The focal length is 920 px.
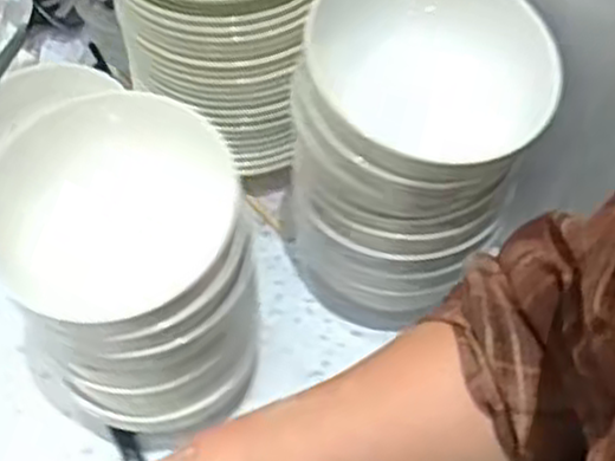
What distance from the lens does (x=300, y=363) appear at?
0.614 metres

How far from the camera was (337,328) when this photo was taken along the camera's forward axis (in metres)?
0.633

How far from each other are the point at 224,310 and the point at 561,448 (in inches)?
6.87

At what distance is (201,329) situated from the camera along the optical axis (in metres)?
0.464

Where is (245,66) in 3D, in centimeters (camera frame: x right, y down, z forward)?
(-3.8, -10.1, 56.2)

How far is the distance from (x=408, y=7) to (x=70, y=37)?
0.352 m

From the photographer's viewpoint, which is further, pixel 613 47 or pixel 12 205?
pixel 613 47

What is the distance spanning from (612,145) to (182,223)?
262mm

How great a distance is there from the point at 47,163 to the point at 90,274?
62 millimetres

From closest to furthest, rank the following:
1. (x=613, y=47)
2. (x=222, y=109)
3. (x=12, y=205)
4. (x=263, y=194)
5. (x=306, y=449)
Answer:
(x=306, y=449), (x=12, y=205), (x=613, y=47), (x=222, y=109), (x=263, y=194)

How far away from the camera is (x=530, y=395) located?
1.171 feet

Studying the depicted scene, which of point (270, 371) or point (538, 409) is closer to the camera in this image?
point (538, 409)

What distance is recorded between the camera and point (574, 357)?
35.3 centimetres

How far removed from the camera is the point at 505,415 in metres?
0.358

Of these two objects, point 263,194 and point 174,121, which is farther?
point 263,194

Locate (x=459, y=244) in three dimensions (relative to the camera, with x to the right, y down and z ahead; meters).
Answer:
(0.086, 0.007, 0.543)

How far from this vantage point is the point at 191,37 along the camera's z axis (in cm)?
54.0

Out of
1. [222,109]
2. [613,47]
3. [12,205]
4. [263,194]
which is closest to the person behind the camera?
[12,205]

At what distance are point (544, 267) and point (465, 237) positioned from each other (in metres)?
0.172

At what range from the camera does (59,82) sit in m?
0.657

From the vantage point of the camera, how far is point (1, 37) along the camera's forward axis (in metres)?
0.711

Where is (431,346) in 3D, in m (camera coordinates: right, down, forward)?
(0.048, 0.046, 0.377)

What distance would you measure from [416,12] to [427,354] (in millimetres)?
215
